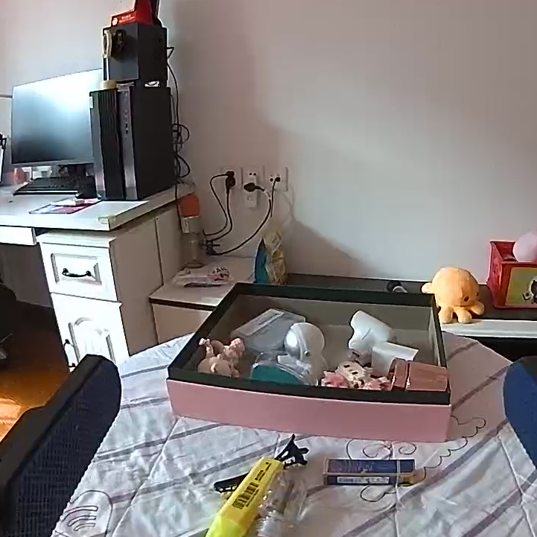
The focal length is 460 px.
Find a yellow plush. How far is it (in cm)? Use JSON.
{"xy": [453, 289], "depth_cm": 130.7}
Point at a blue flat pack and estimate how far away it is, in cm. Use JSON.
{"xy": [367, 469], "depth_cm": 35.5}
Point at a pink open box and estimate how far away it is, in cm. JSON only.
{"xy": [311, 409], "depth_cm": 41.3}
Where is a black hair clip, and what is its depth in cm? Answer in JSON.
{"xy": [293, 453], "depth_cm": 38.0}
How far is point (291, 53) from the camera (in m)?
1.522
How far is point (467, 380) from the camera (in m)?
0.496
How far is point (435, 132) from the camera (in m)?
1.491
